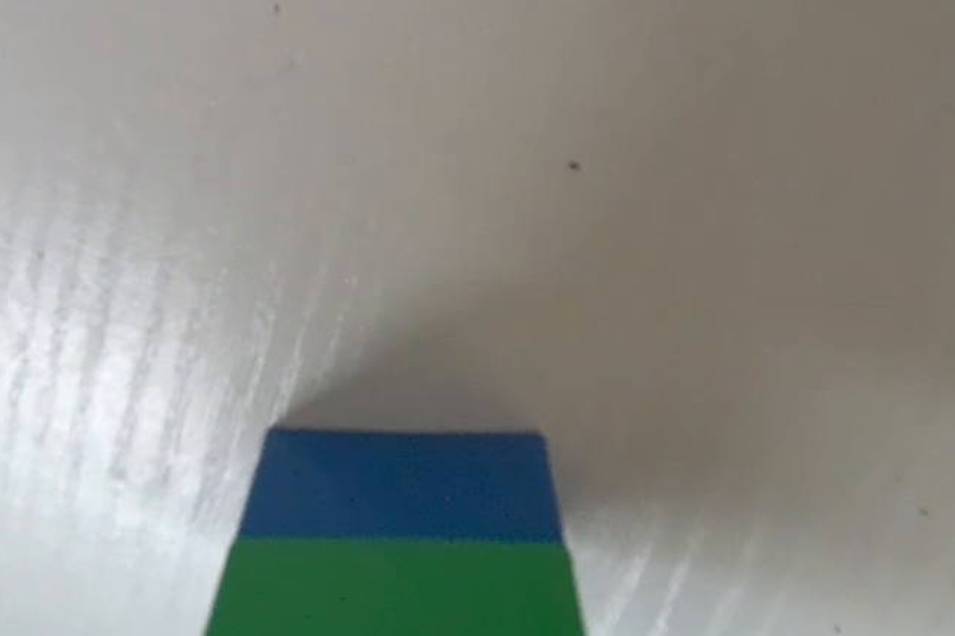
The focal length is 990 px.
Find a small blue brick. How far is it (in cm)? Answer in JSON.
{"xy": [337, 485], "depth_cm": 9.9}
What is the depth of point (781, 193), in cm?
10.2
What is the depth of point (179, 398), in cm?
10.7
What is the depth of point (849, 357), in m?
0.107
